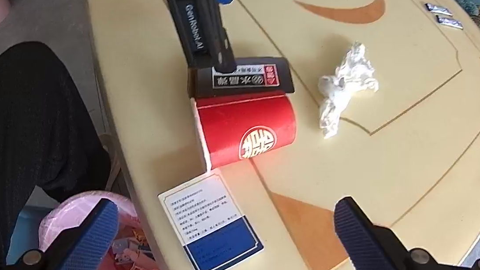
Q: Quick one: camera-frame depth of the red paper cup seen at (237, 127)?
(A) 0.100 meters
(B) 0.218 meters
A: B
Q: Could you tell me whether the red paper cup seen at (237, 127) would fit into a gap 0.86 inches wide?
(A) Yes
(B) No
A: B
